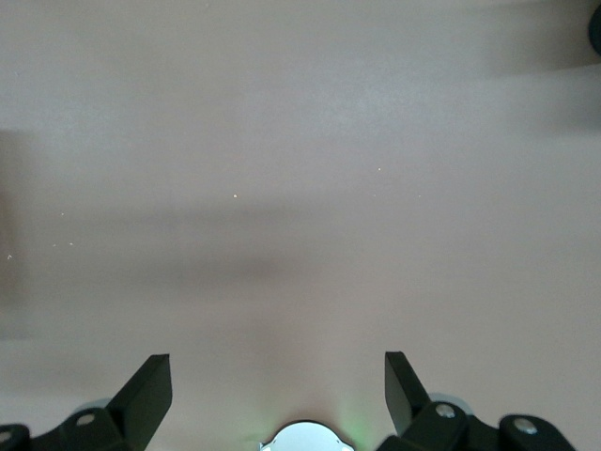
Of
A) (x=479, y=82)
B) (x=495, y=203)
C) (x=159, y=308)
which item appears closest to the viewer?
(x=479, y=82)

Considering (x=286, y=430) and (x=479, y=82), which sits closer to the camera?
(x=479, y=82)

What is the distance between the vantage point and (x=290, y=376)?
0.70m

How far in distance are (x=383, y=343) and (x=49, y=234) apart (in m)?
0.64

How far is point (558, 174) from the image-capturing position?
1.952 ft

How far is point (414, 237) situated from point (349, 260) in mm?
119

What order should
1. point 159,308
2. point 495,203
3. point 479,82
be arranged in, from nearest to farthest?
point 479,82
point 495,203
point 159,308

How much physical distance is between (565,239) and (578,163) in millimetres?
127

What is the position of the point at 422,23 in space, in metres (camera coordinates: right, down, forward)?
(0.184, -0.313, 0.556)

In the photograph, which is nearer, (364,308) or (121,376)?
(364,308)

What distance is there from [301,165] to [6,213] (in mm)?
540

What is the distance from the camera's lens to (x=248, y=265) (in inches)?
25.67

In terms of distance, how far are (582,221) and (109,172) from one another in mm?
814

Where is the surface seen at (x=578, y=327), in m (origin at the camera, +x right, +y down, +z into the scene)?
(0.500, 0.182, 0.652)

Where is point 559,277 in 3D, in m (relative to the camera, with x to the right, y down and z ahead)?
(0.451, 0.089, 0.633)

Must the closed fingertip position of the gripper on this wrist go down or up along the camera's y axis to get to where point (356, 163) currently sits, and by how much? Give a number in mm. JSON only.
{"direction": "up", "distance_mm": 166}

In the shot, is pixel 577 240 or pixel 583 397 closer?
pixel 577 240

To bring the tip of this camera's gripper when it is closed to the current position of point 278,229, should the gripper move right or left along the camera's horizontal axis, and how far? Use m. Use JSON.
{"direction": "left", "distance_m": 0.032}

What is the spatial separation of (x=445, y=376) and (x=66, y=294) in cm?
73.4

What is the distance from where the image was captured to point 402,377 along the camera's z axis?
127mm

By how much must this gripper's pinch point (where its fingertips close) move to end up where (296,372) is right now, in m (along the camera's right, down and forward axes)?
(-0.002, 0.220, 0.532)

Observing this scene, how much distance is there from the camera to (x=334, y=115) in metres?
0.59

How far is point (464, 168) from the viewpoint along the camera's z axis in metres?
0.60

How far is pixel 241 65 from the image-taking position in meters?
0.58

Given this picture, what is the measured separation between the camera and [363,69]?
22.57 inches

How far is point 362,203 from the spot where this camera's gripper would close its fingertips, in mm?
480

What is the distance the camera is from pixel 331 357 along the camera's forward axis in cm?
68.5
